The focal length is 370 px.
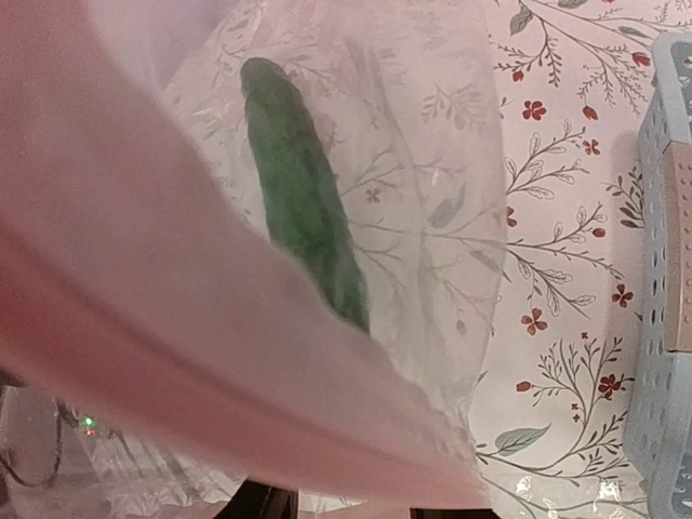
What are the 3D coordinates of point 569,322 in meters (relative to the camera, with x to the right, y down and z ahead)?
(0.121, 0.036, 0.174)

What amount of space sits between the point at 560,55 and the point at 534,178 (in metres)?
0.106

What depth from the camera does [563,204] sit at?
189mm

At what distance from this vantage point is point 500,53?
227 millimetres

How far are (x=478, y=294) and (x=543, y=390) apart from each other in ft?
0.218

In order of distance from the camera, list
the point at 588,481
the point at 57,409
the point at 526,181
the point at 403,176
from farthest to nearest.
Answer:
the point at 57,409 → the point at 403,176 → the point at 526,181 → the point at 588,481

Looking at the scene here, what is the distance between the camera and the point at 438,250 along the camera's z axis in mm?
215

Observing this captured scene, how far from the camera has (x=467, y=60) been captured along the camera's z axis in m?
0.236

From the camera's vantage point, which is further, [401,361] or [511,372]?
[401,361]

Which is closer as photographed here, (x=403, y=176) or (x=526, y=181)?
(x=526, y=181)

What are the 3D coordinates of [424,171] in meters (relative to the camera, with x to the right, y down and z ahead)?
(0.050, -0.055, 0.230)

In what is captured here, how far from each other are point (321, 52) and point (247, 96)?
0.080 meters

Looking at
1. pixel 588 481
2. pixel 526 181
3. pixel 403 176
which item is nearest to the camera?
pixel 588 481

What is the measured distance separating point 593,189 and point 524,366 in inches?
4.36

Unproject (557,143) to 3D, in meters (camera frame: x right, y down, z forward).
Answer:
(0.131, -0.071, 0.198)

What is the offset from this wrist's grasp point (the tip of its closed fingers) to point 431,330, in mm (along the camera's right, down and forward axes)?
(47, -11, 112)

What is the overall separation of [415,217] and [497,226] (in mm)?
51

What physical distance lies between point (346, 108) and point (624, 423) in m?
0.282

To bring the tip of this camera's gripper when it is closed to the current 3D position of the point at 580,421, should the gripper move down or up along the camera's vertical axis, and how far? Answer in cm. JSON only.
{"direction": "down", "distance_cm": 3.6}

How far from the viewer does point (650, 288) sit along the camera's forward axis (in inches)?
5.73

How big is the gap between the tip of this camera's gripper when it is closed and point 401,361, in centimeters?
11.8

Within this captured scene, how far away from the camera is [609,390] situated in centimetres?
15.6

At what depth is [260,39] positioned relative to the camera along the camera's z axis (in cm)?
34.0

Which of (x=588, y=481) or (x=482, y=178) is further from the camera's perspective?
(x=482, y=178)

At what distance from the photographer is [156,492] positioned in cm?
25.8

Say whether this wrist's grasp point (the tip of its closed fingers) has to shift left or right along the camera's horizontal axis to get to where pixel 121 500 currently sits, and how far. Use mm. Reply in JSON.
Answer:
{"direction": "left", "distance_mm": 235}

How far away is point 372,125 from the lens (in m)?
0.255
